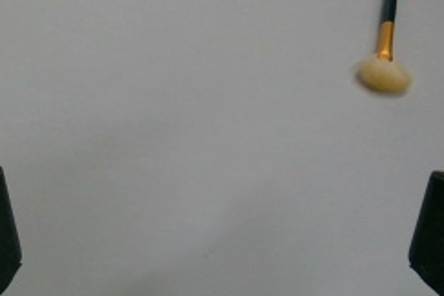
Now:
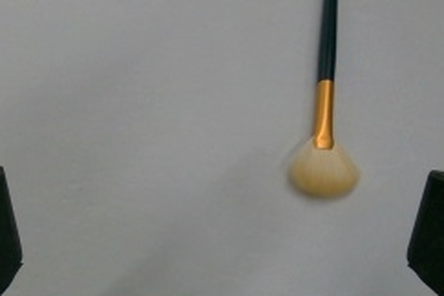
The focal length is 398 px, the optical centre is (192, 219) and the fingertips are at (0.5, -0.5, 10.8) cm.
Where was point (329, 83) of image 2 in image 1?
[391, 23]
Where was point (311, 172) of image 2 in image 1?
[374, 73]
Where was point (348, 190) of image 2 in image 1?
[403, 91]
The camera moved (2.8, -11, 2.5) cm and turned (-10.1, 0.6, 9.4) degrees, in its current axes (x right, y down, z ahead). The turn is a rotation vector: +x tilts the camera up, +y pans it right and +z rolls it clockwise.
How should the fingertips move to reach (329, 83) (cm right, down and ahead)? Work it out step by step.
In image 1: (391, 23)
Lens distortion: small
Corrected for the turn = (391, 23) rotated by (10.1, -0.6, -9.4) degrees = (365, -107)
Disparity in y = -107 - 83 = -190 px
Pixels from centre = -107 - 219 = -326 px
Depth = (focal length * move down - pixels from centre * move ahead) / disparity = (398 * (-11) - (-326) * 2.5) / (-190) = (-4378 - (-815)) / (-190) = -3563 / (-190) = 18.8 cm
Right of the camera = (x - centre x) * depth / focal length = (329 - 192) * 18.8 / 398 = 6.5 cm
Down from the camera = (y - centre y) * depth / focal length = (83 - 219) * 18.8 / 398 = -6.4 cm
Offset = (right, down, depth) - fingertips = (6.5, -6.4, 18.8) - (0.5, -0.5, 10.8) = (6.0, -5.9, 8.0) cm
Would the fingertips close on that exact spot? no
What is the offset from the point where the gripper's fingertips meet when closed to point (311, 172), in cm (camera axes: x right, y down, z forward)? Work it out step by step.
In image 1: (374, 73)
Lens distortion: small
Corrected for the turn = (374, 73) rotated by (10.1, -0.6, -9.4) degrees = (351, -43)
Disparity in y = -43 - 172 = -215 px
Pixels from centre = -43 - 219 = -262 px
Depth = (focal length * move down - pixels from centre * move ahead) / disparity = (398 * (-11) - (-262) * 2.5) / (-215) = (-4378 - (-655)) / (-215) = -3723 / (-215) = 17.3 cm
Right of the camera = (x - centre x) * depth / focal length = (311 - 192) * 17.3 / 398 = 5.2 cm
Down from the camera = (y - centre y) * depth / focal length = (172 - 219) * 17.3 / 398 = -2.0 cm
Offset = (right, down, depth) - fingertips = (5.2, -2.0, 17.3) - (0.5, -0.5, 10.8) = (4.7, -1.5, 6.5) cm
Would the fingertips close on that exact spot? no
